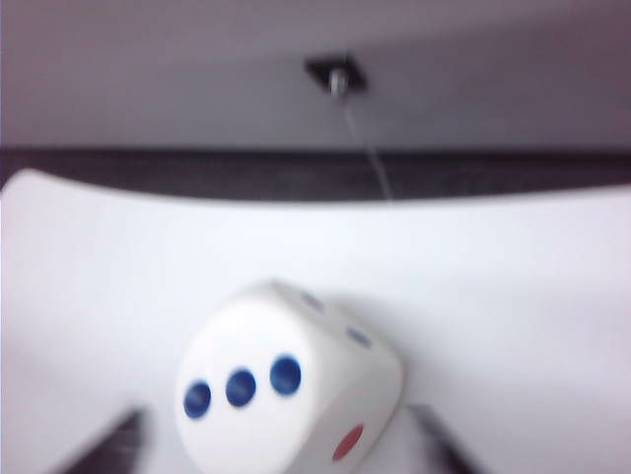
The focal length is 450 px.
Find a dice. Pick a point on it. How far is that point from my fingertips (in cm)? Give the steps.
Where the fingertips would meet: pixel (279, 410), depth: about 9.6 cm
Dice: pixel (288, 389), depth: about 18.8 cm
Forward = object depth - fingertip depth = 18.8 - 9.6 = 9.2 cm
Right of the fingertips: about -0.5 cm
Down from the fingertips: about 2.7 cm
Straight-line distance = sqrt(forward^2 + right^2 + down^2) = sqrt(9.2^2 + (-0.5)^2 + 2.7^2) = 9.6 cm
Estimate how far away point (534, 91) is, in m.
0.700
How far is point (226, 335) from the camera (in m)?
0.215
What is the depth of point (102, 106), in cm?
123.6
